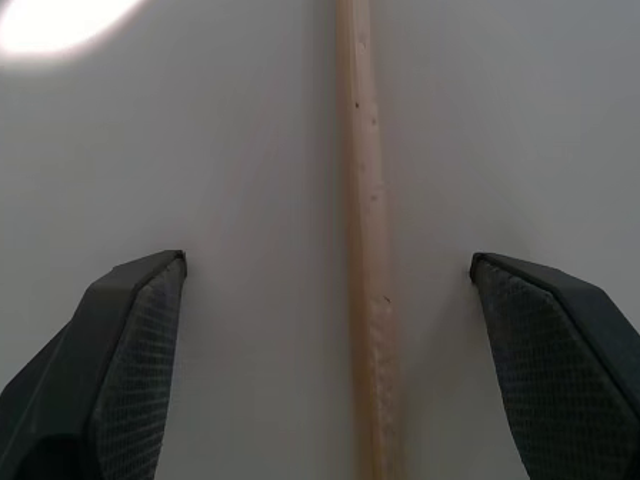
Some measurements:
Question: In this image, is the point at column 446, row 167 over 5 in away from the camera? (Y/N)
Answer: N

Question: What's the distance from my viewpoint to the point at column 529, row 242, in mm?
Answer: About 104 mm from the camera.

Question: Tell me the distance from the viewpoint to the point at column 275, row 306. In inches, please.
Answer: Roughly 3.9 in.

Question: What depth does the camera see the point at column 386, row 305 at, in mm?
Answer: 98 mm.

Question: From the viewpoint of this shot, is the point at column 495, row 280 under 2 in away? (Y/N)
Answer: N

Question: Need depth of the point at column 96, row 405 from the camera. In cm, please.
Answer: Around 6.0 cm.

